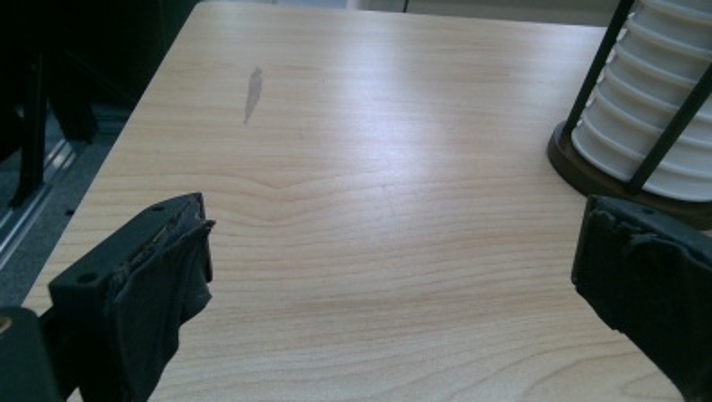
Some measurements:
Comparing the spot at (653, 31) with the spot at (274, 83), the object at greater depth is the spot at (274, 83).
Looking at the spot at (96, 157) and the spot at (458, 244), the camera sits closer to the spot at (458, 244).
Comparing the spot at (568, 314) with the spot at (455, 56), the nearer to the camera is the spot at (568, 314).
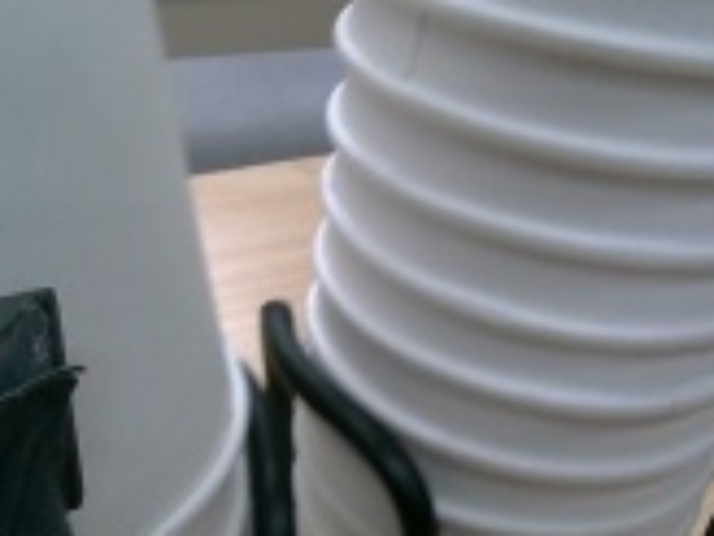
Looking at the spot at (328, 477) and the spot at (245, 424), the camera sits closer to the spot at (245, 424).
